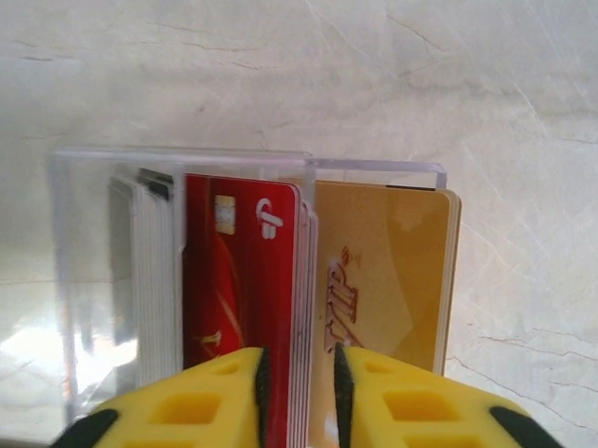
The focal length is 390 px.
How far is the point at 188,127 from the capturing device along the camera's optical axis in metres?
0.146

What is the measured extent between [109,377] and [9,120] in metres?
0.104

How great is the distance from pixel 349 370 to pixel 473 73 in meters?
0.140

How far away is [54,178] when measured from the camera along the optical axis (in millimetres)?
141

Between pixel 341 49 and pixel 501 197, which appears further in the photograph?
pixel 501 197

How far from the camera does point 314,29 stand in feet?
0.484

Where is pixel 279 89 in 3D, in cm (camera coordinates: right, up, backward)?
(-0.7, 5.2, -14.9)

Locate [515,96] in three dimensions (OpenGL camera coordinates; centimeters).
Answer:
(9.3, 5.5, -16.6)

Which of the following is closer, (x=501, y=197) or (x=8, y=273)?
(x=8, y=273)

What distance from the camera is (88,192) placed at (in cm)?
14.3

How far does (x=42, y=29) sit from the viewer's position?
0.132 m

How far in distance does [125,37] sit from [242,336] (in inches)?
4.38

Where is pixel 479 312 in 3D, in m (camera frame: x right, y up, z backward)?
(0.084, -0.041, -0.182)

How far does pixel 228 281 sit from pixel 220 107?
7.2cm

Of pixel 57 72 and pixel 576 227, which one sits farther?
pixel 576 227

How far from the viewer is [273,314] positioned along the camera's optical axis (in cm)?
10.3

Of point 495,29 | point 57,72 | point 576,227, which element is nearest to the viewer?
point 57,72

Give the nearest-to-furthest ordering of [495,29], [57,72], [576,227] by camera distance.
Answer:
[57,72], [495,29], [576,227]

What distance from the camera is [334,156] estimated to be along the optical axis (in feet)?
0.516

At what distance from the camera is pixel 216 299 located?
0.363 feet

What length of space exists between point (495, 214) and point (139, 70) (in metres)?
0.158

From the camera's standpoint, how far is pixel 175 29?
0.456ft

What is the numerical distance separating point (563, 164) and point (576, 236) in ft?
0.116
